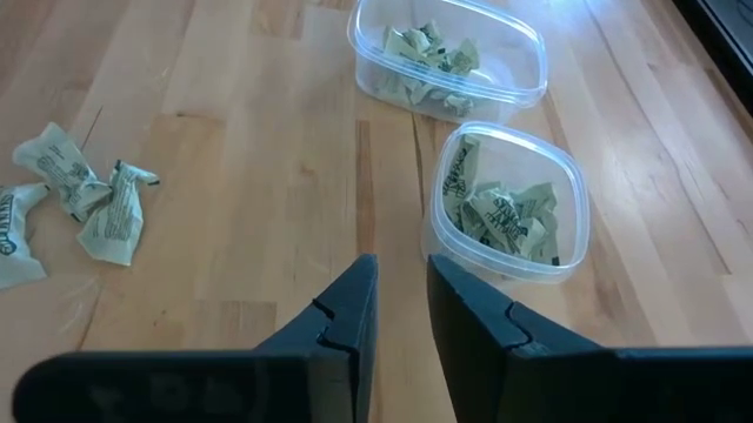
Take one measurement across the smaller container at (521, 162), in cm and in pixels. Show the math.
Real span ≈ 8.6 cm
Edges: (432, 190), (588, 229)
Span in the image = √((588 - 432)² + (229 - 190)²) = 161 px
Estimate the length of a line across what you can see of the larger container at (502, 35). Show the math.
Real span ≈ 14.1 cm
Edges: (357, 61), (546, 61)
Span in the image = 546 - 357 = 189 px
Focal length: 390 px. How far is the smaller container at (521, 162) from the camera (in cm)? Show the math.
Depth = focal length · real span / span in the image = 390 · 8.6 / 161 = 20.8 cm
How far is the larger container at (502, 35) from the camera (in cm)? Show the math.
Depth = focal length · real span / span in the image = 390 · 14.1 / 189 = 29.1 cm
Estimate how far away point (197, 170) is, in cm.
23.5
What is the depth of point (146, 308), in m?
0.192
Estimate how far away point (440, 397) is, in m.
0.198
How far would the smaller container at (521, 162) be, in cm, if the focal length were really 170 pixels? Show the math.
Depth = focal length · real span / span in the image = 170 · 8.6 / 161 = 9.1 cm
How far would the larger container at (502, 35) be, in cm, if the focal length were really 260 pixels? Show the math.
Depth = focal length · real span / span in the image = 260 · 14.1 / 189 = 19.4 cm
